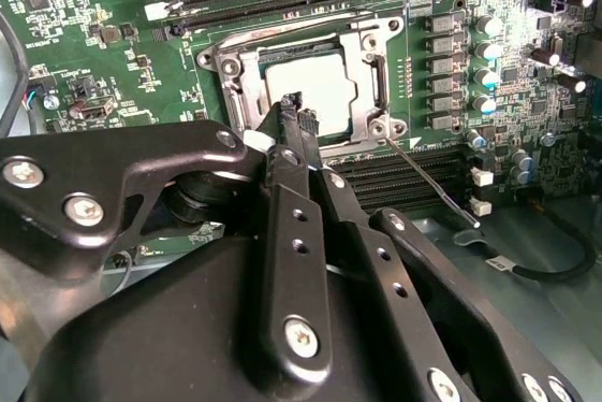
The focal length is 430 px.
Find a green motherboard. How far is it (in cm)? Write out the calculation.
Pixel: (424, 18)
Edges: (27, 51), (574, 51)
Size in the image = 574 - 27 = 547 px
Real size ~ 27.7 cm
Depth = focal length * real size / size in the image = 430 * 27.7 / 547 = 21.8 cm
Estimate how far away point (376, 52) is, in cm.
20.7
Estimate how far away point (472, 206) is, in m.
0.237
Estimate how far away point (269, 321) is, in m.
0.064
